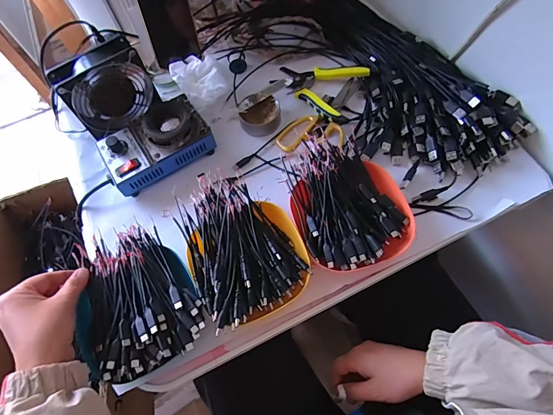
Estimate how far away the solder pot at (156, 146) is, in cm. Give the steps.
Edges: (107, 171), (203, 118)
True size: about 15.7 cm
Size in pixels = sqrt((203 - 107)^2 + (171 - 118)^2) = 110 px
Focal length: about 360 px
Depth = focal length * true size / size in pixels = 360 * 15.7 / 110 = 51.4 cm
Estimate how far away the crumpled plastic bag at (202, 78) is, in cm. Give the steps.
Edges: (187, 58), (213, 103)
True size: about 8.4 cm
Size in pixels = sqrt((213 - 187)^2 + (103 - 58)^2) = 52 px
Depth = focal length * true size / size in pixels = 360 * 8.4 / 52 = 58.2 cm
